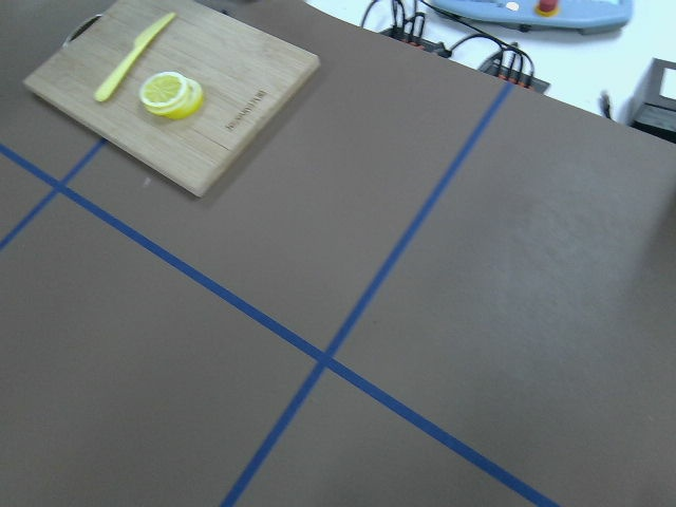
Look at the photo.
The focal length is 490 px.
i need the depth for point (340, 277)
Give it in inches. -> 19.7 inches.
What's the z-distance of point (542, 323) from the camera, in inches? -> Close to 18.1 inches.
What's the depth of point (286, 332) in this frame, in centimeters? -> About 48.1 centimeters.
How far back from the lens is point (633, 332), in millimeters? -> It's roughly 447 millimeters from the lens.
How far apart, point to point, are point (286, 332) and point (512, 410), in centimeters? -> Approximately 21.9 centimeters.
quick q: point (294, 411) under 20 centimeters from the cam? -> no
